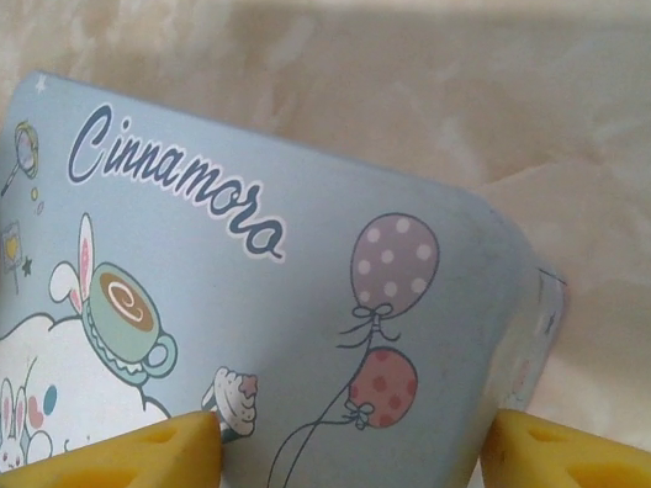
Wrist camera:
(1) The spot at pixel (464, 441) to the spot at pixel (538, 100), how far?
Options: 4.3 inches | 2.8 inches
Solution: 4.3 inches
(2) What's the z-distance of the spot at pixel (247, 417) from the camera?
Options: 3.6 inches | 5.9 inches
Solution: 3.6 inches
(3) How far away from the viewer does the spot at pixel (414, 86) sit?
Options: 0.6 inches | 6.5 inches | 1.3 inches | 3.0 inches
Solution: 6.5 inches
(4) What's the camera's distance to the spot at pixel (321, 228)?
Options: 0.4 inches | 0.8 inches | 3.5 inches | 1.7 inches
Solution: 3.5 inches
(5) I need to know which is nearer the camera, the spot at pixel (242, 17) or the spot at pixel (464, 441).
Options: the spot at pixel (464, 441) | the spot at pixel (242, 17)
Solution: the spot at pixel (464, 441)
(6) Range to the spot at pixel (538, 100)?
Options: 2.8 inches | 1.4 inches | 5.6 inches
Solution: 5.6 inches
